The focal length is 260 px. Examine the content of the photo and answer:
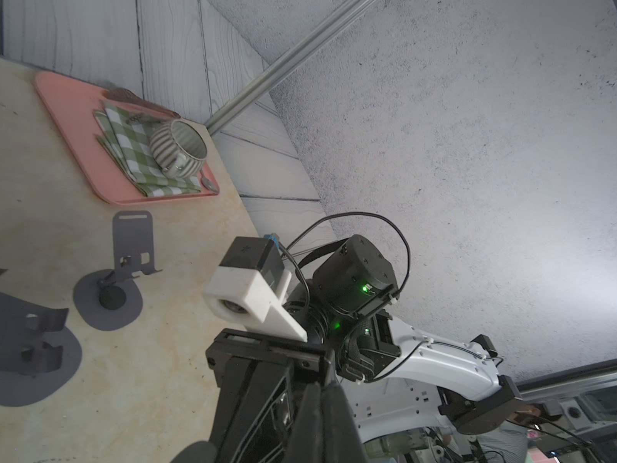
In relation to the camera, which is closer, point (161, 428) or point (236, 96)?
point (161, 428)

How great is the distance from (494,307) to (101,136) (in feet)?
3.010

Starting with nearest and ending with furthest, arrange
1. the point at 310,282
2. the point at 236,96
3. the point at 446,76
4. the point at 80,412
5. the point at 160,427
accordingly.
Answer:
the point at 310,282, the point at 80,412, the point at 160,427, the point at 446,76, the point at 236,96

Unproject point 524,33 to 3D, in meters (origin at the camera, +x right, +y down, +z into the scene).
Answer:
(0.457, -0.391, 0.555)

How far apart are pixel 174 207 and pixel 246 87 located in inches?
14.95

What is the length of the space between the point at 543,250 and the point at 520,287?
3.76 inches

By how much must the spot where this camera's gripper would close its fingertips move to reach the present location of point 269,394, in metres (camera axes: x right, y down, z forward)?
(-0.029, 0.044, 0.073)

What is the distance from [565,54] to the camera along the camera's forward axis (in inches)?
21.11

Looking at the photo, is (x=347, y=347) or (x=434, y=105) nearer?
(x=347, y=347)

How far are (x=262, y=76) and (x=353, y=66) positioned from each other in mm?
240

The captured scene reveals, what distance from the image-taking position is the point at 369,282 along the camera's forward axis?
8.99 inches

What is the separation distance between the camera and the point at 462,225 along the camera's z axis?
2.114 ft

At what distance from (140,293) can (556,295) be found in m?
0.882

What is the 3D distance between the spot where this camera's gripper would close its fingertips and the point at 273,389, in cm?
9.0

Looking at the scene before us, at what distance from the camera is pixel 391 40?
0.643 m

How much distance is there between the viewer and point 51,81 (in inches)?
17.19

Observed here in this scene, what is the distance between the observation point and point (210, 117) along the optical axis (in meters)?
0.768

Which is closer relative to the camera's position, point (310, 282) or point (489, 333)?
point (310, 282)

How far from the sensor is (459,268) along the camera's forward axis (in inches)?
25.94

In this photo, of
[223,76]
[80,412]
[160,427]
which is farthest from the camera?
[223,76]

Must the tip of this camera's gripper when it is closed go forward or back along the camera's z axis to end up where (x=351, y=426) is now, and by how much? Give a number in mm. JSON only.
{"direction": "back", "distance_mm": 25}

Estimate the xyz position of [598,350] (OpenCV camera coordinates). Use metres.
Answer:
(0.696, 0.266, 0.581)

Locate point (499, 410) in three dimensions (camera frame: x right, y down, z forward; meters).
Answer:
(0.261, 0.228, 0.332)

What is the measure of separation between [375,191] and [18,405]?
0.703m

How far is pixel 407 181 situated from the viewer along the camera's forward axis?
0.675 meters

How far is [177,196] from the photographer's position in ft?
1.879

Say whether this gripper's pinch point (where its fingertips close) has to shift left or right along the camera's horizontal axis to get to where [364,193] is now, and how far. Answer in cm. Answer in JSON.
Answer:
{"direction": "right", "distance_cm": 15.5}
